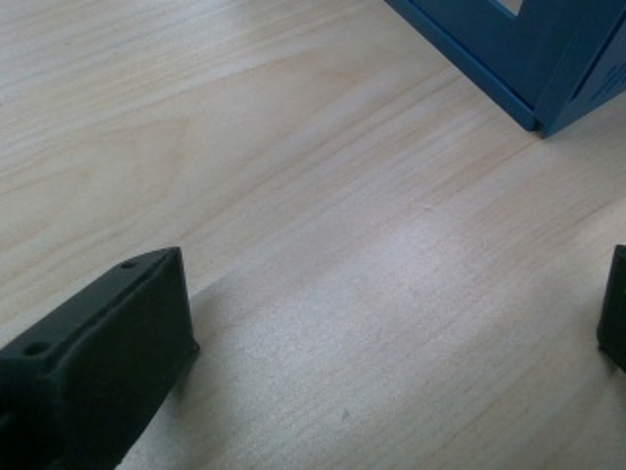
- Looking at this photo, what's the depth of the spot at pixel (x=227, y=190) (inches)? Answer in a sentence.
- The distance from the camera to the spot at pixel (x=227, y=190) is 4.6 in.
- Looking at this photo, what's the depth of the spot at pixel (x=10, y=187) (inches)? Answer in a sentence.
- The distance from the camera to the spot at pixel (x=10, y=187) is 4.9 in.
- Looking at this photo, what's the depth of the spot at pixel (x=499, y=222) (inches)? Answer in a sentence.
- The distance from the camera to the spot at pixel (x=499, y=222) is 4.2 in.
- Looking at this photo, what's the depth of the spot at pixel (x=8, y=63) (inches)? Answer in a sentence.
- The distance from the camera to the spot at pixel (x=8, y=63) is 5.8 in.
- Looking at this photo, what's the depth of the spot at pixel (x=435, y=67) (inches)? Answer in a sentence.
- The distance from the camera to the spot at pixel (x=435, y=67) is 5.2 in.
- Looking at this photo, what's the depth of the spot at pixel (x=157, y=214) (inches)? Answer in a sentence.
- The distance from the camera to the spot at pixel (x=157, y=214) is 4.6 in.
